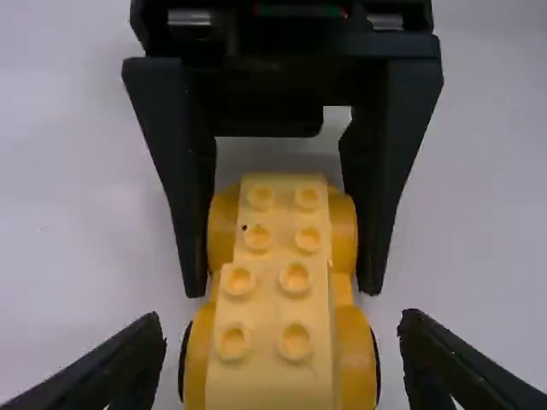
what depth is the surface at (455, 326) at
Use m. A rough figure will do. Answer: about 0.13 metres
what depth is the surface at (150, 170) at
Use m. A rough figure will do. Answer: about 0.18 metres
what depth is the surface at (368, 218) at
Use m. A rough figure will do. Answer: about 0.12 metres
